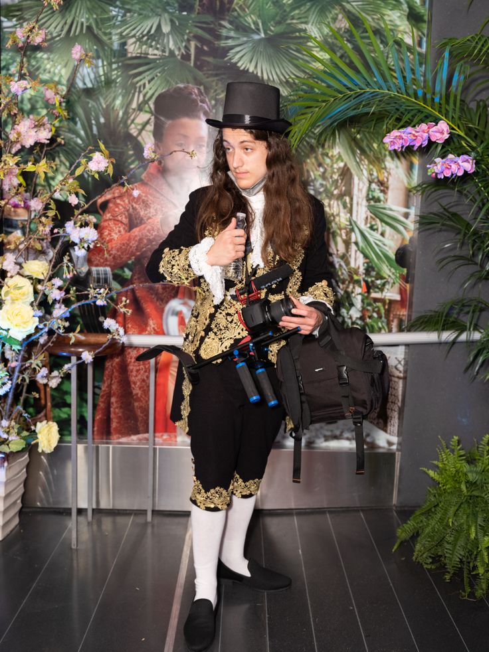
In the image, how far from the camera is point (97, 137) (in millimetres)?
2928

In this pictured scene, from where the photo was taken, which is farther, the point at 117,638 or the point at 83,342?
the point at 83,342

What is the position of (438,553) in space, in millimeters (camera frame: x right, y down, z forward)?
(747, 874, 2590)

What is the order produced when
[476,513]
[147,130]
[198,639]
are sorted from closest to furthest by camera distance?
[198,639], [476,513], [147,130]

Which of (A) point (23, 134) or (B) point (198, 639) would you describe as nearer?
(B) point (198, 639)

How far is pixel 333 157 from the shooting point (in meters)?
2.97

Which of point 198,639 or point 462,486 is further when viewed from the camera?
point 462,486

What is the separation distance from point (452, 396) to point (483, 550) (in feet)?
2.88

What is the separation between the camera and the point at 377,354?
2.05m

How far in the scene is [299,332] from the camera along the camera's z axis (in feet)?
6.58

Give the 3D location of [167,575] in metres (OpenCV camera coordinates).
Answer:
(-0.29, 0.94, 2.54)

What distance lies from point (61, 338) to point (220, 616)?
1.26m

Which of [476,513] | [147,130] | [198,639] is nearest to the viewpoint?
[198,639]

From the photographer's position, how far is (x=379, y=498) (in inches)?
126

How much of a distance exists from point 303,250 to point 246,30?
1255 mm

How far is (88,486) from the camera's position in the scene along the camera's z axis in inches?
116

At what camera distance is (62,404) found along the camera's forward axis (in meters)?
3.14

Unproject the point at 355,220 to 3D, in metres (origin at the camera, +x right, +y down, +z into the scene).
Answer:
(0.50, -0.47, 3.04)

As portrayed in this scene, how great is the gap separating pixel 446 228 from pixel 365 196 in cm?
39

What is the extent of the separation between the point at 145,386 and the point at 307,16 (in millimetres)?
1769

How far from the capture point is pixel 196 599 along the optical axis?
7.27 feet

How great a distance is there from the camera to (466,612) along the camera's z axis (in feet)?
7.67

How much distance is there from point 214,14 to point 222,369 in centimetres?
165
